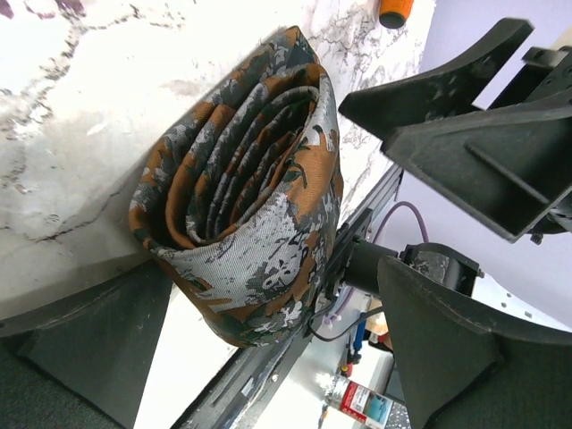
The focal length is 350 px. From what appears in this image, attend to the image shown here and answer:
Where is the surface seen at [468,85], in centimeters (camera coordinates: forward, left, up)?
(21.0, -10.9, 8.1)

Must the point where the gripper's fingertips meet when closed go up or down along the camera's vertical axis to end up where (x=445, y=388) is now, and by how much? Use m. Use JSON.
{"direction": "down", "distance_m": 0.023}

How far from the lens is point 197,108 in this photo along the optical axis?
0.451 ft

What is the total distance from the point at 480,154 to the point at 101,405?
0.168m

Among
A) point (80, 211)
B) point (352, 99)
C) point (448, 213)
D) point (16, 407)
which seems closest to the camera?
point (16, 407)

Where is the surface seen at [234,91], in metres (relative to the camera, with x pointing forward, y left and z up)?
(0.148, 0.023, 0.054)

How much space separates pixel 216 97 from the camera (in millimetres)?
142

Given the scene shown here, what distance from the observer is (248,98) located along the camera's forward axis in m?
0.147

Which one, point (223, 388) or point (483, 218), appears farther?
point (223, 388)

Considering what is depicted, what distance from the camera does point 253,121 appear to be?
0.147 meters

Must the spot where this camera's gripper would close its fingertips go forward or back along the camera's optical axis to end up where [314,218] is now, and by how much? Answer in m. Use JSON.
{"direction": "back", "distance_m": 0.029}

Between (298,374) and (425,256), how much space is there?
0.216 meters

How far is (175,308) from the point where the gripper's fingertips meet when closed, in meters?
0.058

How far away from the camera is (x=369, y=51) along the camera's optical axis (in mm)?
311

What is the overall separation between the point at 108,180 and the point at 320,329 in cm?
40.6

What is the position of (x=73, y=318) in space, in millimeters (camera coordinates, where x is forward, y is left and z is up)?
(82, 51, -24)

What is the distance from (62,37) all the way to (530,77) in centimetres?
24.2

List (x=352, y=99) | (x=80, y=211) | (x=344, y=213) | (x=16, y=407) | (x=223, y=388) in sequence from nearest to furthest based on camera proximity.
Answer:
(x=16, y=407) < (x=80, y=211) < (x=352, y=99) < (x=223, y=388) < (x=344, y=213)

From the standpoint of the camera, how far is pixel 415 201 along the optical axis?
0.709 meters

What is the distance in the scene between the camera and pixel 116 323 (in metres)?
0.102

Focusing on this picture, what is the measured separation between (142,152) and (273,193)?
5.1 cm

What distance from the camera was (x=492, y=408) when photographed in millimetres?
67

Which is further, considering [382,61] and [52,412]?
[382,61]

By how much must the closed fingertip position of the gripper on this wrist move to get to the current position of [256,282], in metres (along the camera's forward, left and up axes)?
(-0.035, 0.004, -0.002)

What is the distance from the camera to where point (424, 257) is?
39.8 cm

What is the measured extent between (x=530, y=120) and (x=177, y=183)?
0.145 metres
